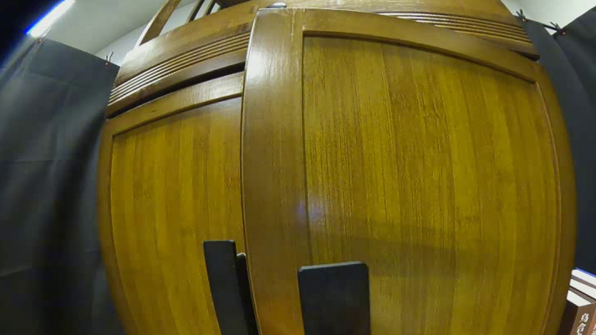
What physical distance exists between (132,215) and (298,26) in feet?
0.951

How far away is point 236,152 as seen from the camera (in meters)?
0.251

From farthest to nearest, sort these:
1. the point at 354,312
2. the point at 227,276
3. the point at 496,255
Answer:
the point at 227,276 → the point at 496,255 → the point at 354,312

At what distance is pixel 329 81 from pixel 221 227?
17.4 cm

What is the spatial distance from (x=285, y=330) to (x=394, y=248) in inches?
3.39

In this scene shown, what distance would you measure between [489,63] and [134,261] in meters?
0.433

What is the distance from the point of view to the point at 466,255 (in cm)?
13.8

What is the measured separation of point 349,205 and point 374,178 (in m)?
0.023

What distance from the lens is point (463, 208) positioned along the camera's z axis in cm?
14.3

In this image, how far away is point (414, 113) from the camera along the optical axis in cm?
15.4

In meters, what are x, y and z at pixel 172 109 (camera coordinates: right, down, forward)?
(-0.147, -0.085, 0.285)

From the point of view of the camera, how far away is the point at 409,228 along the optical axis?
0.143 meters

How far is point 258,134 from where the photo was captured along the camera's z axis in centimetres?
15.5

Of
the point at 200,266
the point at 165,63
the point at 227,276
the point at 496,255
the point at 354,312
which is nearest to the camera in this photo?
the point at 354,312

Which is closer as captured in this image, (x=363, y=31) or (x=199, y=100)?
(x=363, y=31)

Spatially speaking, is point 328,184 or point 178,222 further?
point 178,222

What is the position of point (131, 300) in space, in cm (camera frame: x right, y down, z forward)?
(-24.1, 18.4, 27.4)

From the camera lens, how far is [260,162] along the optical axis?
0.152 meters

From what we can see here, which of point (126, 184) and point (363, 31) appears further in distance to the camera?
point (126, 184)

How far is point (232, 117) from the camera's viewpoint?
25.9cm

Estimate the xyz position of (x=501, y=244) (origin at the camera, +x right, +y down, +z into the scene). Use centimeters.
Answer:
(14.0, 5.3, 13.8)

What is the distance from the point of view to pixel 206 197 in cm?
25.3

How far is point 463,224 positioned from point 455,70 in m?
0.124
